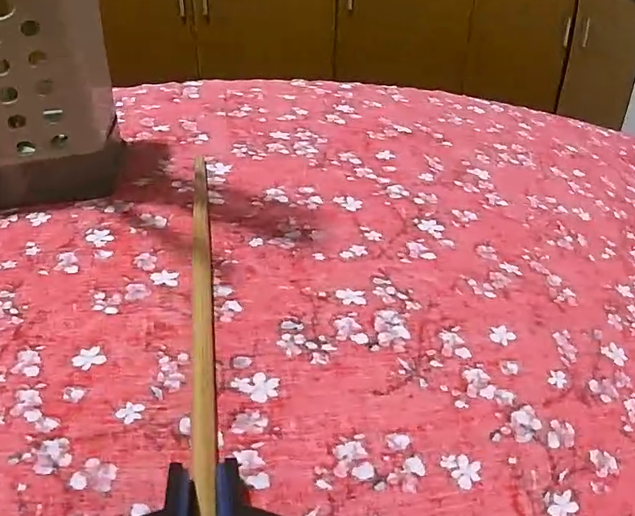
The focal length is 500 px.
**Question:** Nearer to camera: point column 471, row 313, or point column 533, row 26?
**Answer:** point column 471, row 313

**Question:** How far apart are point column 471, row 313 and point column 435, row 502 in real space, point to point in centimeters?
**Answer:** 8

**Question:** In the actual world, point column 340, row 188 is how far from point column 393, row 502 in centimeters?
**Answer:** 16

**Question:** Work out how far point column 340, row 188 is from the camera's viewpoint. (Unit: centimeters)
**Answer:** 24

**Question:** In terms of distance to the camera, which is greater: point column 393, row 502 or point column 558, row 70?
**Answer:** point column 558, row 70

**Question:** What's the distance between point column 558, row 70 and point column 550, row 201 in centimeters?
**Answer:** 153

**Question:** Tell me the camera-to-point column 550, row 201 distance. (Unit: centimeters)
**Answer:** 27

